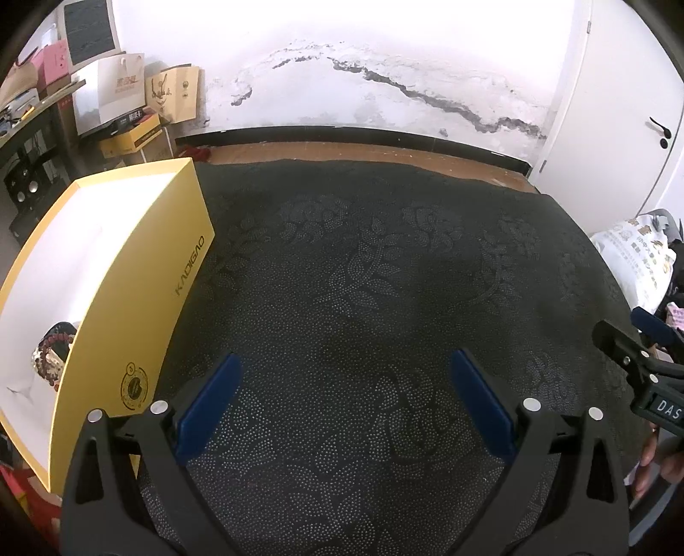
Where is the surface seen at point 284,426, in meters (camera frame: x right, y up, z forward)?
(-0.047, -0.120, 0.184)

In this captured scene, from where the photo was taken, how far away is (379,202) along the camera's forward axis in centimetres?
36.4

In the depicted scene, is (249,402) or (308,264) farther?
(308,264)

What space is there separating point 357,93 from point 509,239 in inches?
51.83

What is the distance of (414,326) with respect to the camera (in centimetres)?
24.8

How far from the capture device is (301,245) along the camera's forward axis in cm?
30.1

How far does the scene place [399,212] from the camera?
35.4 cm

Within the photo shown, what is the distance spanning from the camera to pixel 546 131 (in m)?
1.23

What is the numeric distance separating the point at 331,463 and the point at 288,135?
5.317ft

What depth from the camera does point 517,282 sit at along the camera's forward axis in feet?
0.96

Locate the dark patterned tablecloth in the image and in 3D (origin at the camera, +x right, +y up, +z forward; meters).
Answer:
(364, 278), at (0.022, -0.001, 0.279)

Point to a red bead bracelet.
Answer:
(54, 347)

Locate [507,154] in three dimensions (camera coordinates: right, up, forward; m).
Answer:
(1.168, 0.879, 1.452)

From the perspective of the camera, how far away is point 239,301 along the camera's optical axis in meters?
0.25

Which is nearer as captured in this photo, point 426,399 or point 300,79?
point 426,399

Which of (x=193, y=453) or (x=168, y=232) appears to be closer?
(x=193, y=453)

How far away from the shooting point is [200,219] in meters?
0.26

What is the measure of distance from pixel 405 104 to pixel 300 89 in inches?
24.07

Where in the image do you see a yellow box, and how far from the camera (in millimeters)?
[141, 300], 167 millimeters

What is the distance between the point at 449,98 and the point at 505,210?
4.239 feet
